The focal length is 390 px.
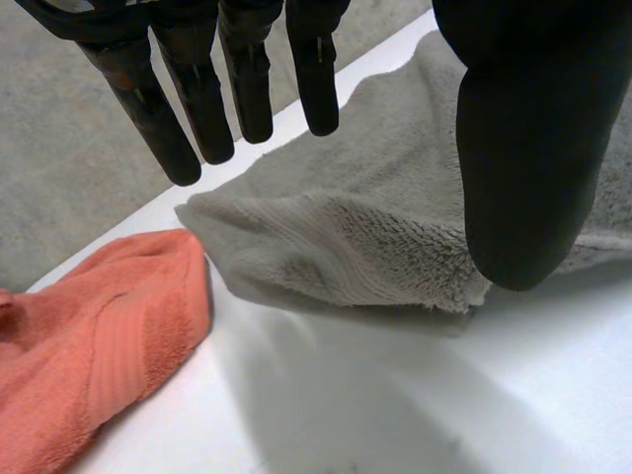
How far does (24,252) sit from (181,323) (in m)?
0.487

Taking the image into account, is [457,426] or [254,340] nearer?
[457,426]

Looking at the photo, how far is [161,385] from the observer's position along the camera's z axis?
0.789 ft

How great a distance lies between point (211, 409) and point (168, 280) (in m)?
0.118

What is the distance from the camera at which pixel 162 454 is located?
0.199m

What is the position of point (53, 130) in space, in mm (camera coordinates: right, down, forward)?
(-377, -157, 550)

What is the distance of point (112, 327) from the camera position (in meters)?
0.252

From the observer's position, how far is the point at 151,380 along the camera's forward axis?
233 mm

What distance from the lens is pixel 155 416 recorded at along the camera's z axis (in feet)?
0.726

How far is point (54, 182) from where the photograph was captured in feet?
1.874

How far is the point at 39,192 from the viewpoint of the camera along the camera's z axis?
0.566 m

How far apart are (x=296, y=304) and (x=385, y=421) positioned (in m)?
0.097

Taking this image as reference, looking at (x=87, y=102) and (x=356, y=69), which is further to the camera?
(x=356, y=69)

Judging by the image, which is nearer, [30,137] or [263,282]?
[263,282]

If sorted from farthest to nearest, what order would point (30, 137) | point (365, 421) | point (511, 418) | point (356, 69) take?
point (356, 69)
point (30, 137)
point (365, 421)
point (511, 418)

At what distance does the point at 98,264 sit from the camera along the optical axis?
44.6cm

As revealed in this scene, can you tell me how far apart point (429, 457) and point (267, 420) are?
0.080 metres

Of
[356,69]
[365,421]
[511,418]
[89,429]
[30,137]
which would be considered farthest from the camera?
[356,69]

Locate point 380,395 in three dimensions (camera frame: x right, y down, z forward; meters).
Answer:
(0.028, 0.067, 0.168)

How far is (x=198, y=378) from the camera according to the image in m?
0.231

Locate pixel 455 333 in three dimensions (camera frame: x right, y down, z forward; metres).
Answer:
(0.062, 0.042, 0.173)

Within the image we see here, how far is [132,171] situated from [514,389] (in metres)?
0.621

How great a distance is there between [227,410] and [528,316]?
15.3 centimetres
